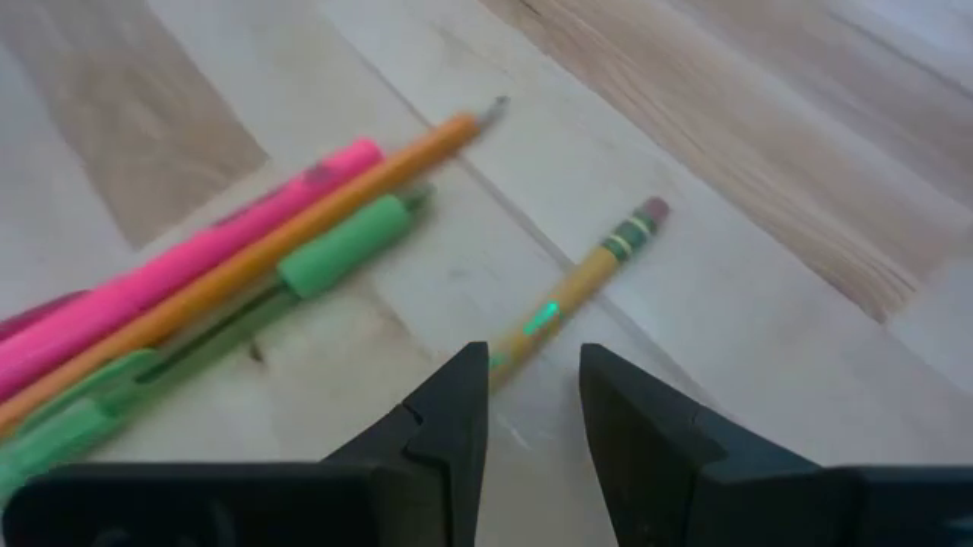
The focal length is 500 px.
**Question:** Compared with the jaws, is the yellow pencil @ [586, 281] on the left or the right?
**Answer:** right

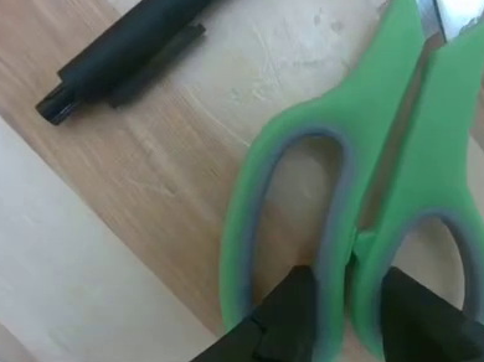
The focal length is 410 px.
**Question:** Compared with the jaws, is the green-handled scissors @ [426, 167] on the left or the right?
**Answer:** right

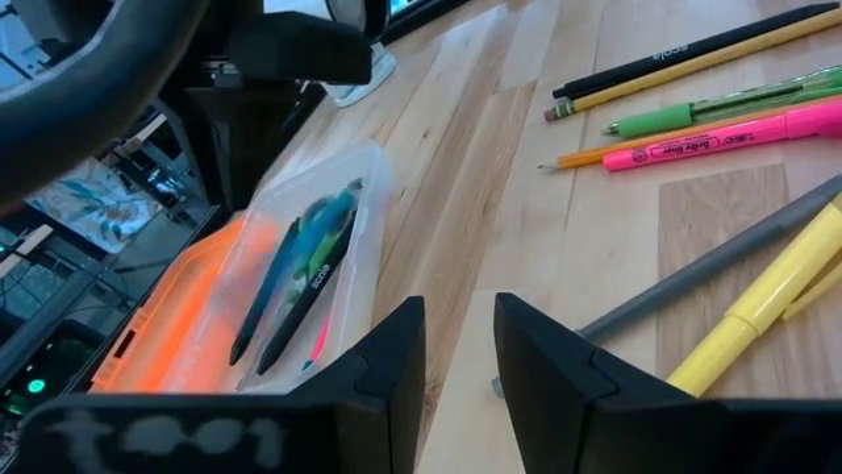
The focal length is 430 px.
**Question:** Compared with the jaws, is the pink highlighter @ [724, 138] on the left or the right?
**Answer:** right

